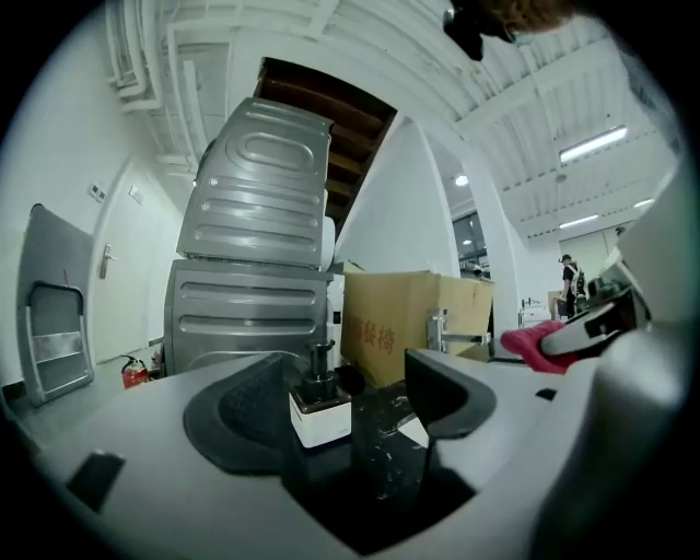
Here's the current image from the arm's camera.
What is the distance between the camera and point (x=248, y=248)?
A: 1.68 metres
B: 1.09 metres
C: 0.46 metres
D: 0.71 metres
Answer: C
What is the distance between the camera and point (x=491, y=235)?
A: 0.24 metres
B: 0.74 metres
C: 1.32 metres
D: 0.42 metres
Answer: C
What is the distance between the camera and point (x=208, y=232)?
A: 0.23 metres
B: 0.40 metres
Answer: B
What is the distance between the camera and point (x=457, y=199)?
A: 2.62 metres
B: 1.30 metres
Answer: A
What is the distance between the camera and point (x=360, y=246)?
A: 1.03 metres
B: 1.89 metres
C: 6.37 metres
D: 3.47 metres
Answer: B
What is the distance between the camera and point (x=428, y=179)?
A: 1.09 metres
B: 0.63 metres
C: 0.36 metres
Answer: A
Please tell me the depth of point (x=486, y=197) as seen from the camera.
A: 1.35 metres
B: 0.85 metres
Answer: A
